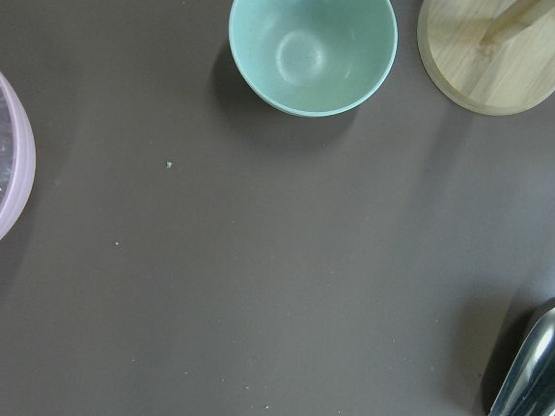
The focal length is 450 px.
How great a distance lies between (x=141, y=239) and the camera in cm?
39.3

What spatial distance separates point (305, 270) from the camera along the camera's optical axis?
402 millimetres

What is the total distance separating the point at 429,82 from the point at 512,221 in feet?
0.497

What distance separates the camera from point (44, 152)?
1.284 feet

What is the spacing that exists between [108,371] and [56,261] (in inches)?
4.16

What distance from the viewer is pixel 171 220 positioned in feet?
1.298

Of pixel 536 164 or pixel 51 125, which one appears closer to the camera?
pixel 51 125

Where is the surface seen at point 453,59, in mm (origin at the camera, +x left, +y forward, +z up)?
(-161, 408, 136)

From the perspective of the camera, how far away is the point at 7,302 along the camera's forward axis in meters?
0.384

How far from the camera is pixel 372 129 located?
411 mm

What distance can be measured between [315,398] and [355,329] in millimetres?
71

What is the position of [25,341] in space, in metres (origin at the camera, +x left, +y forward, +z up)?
(0.216, 0.383, -0.114)

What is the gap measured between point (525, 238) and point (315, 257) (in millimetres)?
199

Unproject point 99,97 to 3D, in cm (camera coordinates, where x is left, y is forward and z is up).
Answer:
(15.7, 39.6, 9.8)

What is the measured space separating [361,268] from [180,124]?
0.684ft

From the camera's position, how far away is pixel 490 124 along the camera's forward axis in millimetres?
419

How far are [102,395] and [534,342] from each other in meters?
0.375

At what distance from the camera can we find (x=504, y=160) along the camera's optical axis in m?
0.419

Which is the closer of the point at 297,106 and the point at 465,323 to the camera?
the point at 297,106

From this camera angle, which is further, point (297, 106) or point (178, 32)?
point (178, 32)

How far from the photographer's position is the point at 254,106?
405 millimetres
